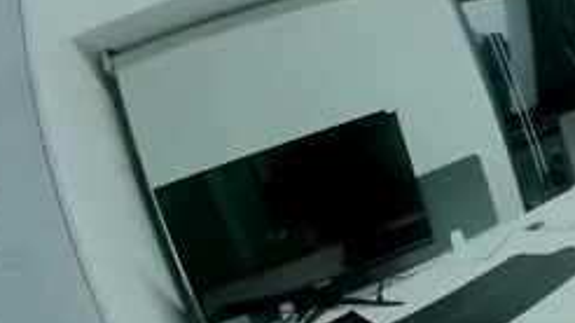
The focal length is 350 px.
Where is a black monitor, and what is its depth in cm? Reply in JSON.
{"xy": [269, 228], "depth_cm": 82.9}
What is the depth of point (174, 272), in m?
1.157
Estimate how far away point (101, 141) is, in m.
0.948
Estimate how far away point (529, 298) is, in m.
0.624
